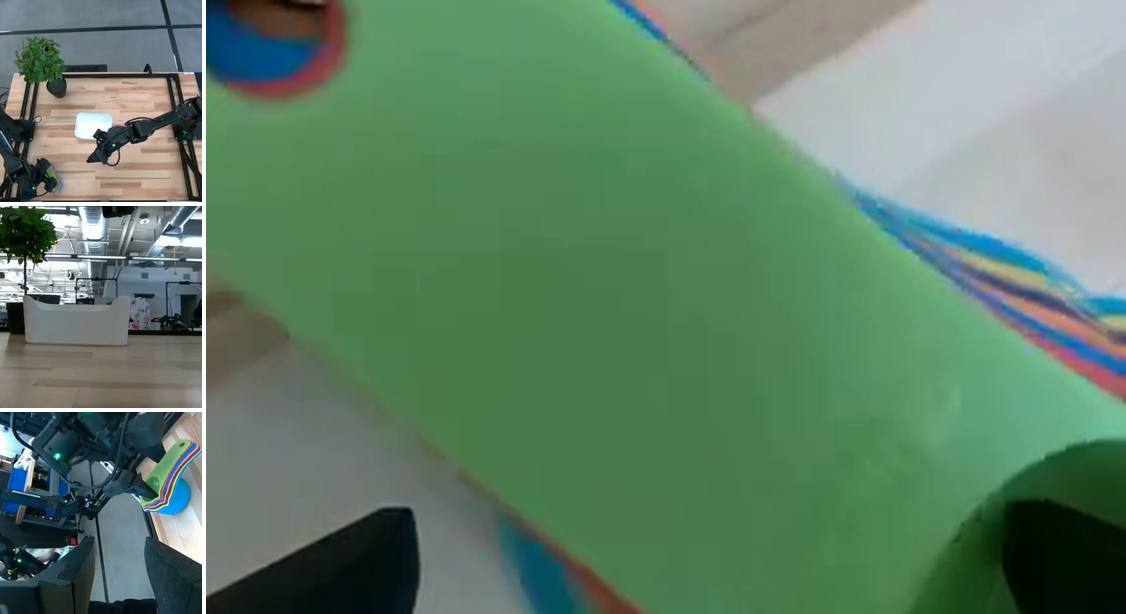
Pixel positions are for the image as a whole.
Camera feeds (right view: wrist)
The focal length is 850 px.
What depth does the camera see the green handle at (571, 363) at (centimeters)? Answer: 6.7 cm
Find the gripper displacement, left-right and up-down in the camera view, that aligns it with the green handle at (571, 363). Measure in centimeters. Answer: Left 1.5 cm and up 3.5 cm
